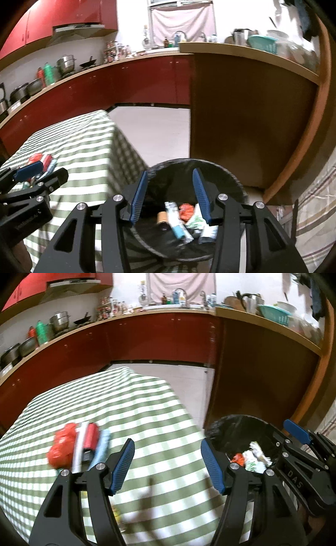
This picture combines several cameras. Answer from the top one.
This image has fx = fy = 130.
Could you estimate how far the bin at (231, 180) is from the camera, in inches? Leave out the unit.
9.5
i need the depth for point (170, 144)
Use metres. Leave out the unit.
1.177
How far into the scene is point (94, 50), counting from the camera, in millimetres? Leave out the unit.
1551
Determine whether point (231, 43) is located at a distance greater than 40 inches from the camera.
Yes.
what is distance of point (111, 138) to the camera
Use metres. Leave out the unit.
0.264
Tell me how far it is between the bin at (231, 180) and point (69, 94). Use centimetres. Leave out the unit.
168.4
